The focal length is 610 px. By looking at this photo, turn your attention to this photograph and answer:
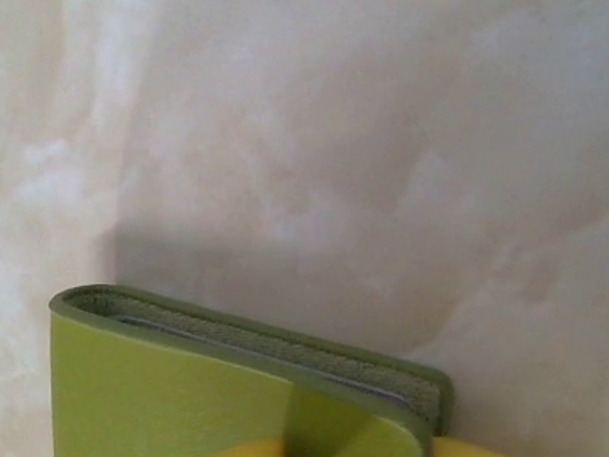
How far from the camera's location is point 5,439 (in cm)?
15.6

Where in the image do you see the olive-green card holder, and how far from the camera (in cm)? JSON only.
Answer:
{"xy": [151, 389], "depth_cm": 10.2}

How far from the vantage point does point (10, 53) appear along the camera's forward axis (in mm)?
131

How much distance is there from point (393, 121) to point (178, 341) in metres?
0.05

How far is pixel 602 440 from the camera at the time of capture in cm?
8.3

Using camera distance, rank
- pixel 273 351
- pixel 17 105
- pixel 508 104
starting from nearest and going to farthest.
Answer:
pixel 508 104 < pixel 273 351 < pixel 17 105

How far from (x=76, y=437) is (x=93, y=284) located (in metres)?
0.03

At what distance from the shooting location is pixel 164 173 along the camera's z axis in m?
0.12

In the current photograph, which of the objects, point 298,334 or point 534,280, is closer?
point 534,280

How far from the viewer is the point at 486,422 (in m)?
0.09

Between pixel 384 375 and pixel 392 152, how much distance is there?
3.5 centimetres

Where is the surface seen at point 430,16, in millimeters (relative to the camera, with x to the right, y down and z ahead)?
(18, -30, 86)

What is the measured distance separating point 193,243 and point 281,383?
0.04m

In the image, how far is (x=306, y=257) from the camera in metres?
0.10

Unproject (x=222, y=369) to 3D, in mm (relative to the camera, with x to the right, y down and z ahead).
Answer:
(-12, 22, 94)

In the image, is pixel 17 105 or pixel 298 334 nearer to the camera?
pixel 298 334

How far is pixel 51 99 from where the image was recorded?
0.416ft

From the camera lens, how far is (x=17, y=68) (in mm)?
130
